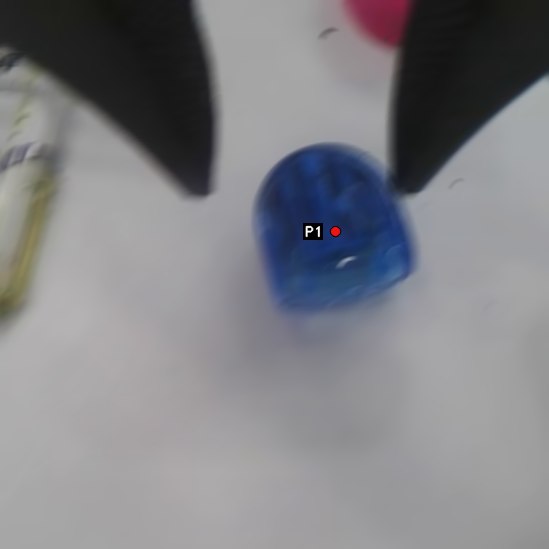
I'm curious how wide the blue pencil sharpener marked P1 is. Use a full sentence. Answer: The span of the blue pencil sharpener marked P1 from edge to edge is 1.4 inches.
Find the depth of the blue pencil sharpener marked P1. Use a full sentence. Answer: The depth of the blue pencil sharpener marked P1 is 5.7 inches.
